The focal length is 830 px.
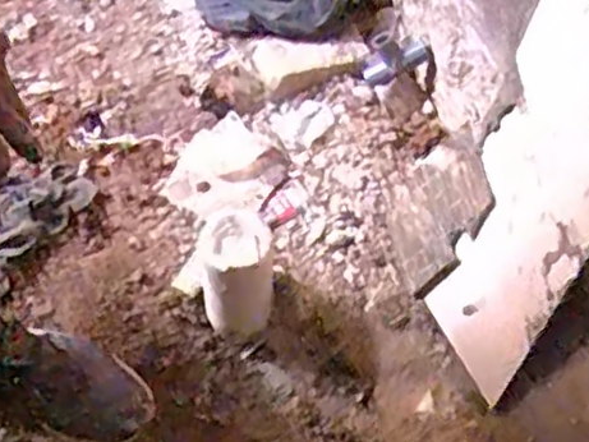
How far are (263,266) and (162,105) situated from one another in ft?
1.216

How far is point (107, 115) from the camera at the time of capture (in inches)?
48.75

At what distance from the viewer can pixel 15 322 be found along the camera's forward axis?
3.415 ft

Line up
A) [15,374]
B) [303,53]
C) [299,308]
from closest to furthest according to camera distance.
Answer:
[15,374] < [299,308] < [303,53]

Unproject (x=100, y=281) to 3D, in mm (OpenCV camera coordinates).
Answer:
(-254, 79, 1099)

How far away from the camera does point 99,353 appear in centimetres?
105.2

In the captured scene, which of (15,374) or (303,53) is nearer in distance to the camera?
(15,374)

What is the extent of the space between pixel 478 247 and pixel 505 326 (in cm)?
9.8

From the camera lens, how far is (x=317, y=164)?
120.0 cm

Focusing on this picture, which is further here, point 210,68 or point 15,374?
point 210,68

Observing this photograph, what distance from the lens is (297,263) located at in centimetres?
112.0

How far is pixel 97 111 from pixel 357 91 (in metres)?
0.385

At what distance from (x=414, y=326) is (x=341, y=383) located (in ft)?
0.438

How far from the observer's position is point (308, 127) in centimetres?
121.9

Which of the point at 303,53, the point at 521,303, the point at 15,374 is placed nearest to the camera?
the point at 521,303

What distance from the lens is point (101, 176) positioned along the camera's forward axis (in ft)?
3.888

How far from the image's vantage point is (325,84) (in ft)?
4.080

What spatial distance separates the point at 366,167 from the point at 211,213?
230 millimetres

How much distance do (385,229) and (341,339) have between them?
6.27 inches

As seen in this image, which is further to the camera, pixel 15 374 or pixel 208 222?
pixel 208 222

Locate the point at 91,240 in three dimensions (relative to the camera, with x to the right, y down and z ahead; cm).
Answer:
(-27.3, 2.7, 113.0)

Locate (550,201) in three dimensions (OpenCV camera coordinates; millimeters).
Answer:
(269, -21, 868)

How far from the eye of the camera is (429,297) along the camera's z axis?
1064 millimetres
